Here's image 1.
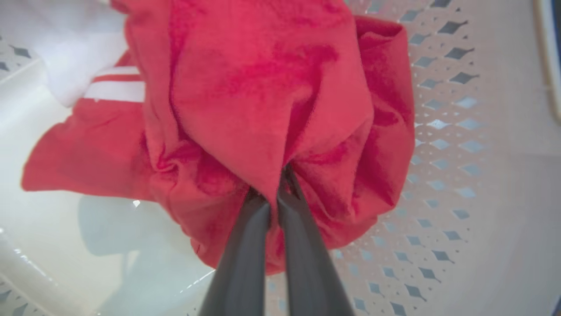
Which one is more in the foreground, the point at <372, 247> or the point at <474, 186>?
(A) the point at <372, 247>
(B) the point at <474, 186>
B
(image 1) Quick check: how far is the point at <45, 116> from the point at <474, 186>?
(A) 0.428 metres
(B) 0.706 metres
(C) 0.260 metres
C
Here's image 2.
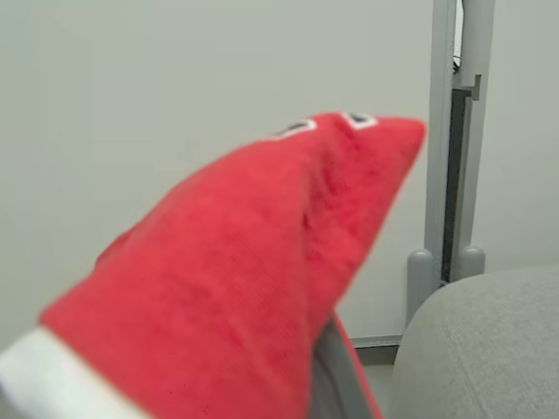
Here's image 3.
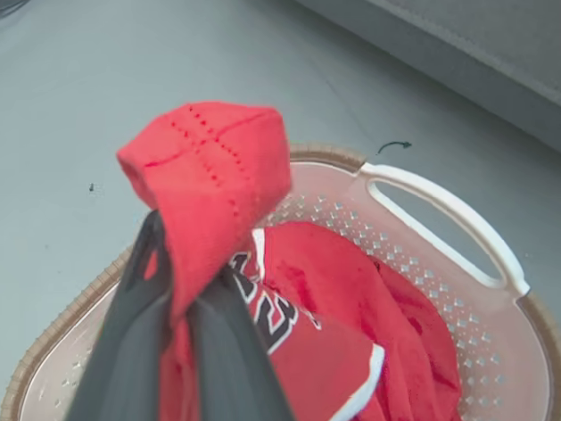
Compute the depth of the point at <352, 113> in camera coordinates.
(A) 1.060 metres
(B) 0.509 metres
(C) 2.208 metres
B
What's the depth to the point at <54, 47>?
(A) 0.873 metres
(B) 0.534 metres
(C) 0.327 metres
B
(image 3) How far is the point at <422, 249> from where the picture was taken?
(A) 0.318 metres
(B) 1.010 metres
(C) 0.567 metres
A
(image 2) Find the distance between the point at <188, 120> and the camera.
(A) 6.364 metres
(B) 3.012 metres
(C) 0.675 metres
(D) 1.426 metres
C
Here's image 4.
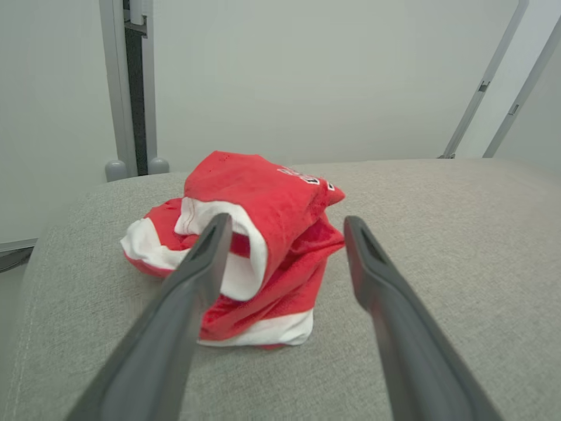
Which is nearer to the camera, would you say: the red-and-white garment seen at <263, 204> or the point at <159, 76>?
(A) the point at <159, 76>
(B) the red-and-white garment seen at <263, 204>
B
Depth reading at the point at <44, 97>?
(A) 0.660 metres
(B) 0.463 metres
B
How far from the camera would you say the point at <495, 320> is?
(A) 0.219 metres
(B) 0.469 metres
A
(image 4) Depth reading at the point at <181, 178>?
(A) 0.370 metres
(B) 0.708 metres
A
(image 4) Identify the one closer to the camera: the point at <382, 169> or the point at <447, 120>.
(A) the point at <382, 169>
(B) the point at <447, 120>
A
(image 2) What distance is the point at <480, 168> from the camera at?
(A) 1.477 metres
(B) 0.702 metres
B
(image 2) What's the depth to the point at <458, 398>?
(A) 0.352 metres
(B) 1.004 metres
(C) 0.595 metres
A
